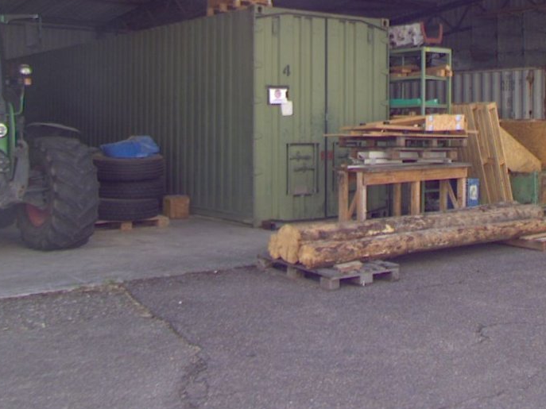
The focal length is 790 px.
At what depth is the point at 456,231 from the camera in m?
8.11

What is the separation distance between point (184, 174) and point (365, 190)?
269 centimetres

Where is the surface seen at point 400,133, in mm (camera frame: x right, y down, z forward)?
(1556, -828, 9492)

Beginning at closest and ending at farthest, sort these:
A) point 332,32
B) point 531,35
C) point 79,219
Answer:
1. point 79,219
2. point 332,32
3. point 531,35

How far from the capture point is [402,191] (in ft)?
38.1

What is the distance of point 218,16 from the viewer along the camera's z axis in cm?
1092

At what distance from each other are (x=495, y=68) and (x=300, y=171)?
7.95 m

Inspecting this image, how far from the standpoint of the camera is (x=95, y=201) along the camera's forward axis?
8821mm

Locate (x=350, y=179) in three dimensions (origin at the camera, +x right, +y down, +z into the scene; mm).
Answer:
(998, -310, 9968)

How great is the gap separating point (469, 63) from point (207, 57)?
30.1ft

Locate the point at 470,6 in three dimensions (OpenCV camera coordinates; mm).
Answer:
(5373, -5147, 20683)

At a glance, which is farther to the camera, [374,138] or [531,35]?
[531,35]

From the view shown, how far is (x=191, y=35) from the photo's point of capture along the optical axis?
1152 centimetres

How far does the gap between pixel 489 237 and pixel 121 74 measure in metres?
7.43

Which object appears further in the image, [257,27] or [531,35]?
[531,35]

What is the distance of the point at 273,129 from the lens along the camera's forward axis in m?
10.5

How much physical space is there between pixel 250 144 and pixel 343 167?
4.48 ft

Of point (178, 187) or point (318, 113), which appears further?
point (178, 187)

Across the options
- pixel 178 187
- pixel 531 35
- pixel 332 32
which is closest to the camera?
pixel 332 32

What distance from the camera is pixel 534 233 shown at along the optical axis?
8.89 m

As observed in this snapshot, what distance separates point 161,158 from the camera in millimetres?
12509

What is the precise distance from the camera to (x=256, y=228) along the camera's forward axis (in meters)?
10.3

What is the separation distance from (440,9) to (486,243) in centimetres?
1385
